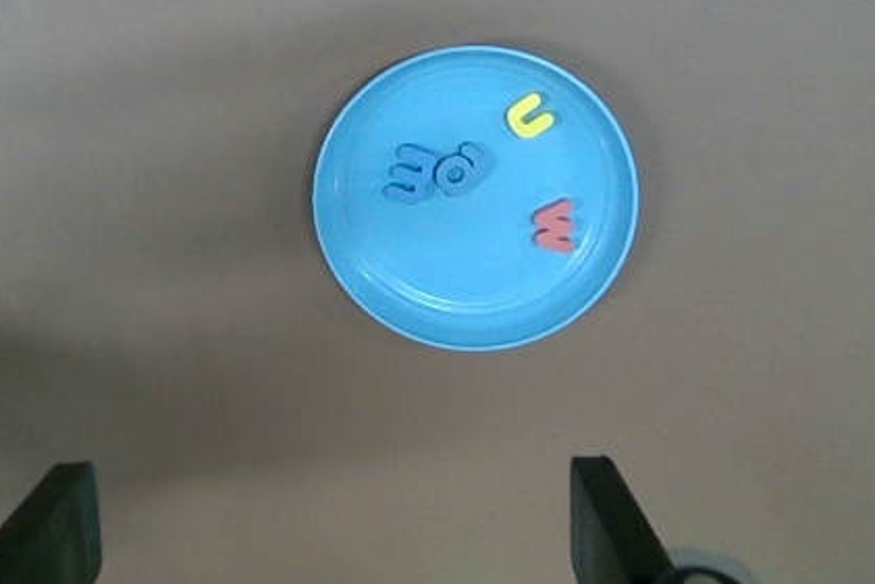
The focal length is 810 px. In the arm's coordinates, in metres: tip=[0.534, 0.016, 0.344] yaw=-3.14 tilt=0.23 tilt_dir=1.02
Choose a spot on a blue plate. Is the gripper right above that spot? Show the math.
Blue plate: at (474, 196)
Where the gripper would land: (434, 101)
Error right in the picture ≈ 0.026 m
Error up in the picture ≈ -0.062 m
Picture right, in the arm's axes = (cos(yaw), sin(yaw)) = (cos(-3.14), sin(-3.14)) = (-1.000, -0.002)
Picture up, in the arm's axes = (-sin(yaw), cos(yaw)) = (0.002, -1.000)
Move = error right * picture right + error up * picture up = 0.026 * (-1.000, -0.002) + (-0.062) * (0.002, -1.000) = (-0.026, 0.062) m
New position = tip + move = (0.534, 0.016) + (-0.026, 0.062) = (0.508, 0.078) m
Length of the move = sqrt((-0.026)^2 + 0.062^2) = 0.067 m
Lined up (within 0.02 m)? 0.067 >= 0.02, so no
